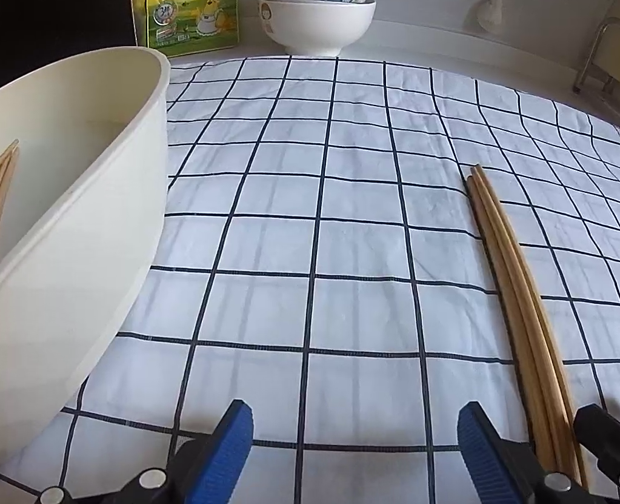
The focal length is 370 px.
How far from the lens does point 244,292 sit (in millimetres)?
163

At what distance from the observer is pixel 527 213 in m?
0.21

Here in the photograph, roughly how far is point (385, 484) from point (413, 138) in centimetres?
23.3

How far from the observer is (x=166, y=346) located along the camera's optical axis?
0.469 ft

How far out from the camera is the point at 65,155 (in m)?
0.21

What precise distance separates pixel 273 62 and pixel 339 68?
0.07 metres

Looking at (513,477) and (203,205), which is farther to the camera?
(203,205)

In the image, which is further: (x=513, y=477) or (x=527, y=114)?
(x=527, y=114)

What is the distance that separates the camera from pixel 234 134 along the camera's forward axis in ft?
0.85

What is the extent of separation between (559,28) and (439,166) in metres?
0.45

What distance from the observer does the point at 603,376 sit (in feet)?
0.43

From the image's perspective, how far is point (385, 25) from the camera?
445mm

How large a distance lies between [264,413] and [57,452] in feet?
0.30

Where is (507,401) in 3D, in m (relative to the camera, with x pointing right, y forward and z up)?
(0.080, 0.126, -0.059)

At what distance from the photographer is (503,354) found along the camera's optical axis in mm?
141

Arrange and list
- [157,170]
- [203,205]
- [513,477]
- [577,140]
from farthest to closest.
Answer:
[577,140], [203,205], [157,170], [513,477]

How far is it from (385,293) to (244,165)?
0.12 m

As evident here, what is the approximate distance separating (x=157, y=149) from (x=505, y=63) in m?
0.54

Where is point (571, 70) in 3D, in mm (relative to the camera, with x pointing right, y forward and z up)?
(412, 450, 326)

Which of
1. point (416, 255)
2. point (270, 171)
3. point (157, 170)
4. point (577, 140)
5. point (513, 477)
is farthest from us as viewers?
point (577, 140)

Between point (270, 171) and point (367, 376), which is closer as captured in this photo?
point (367, 376)

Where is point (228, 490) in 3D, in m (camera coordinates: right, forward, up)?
(-0.024, 0.082, -0.062)

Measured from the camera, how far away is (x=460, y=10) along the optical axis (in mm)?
421
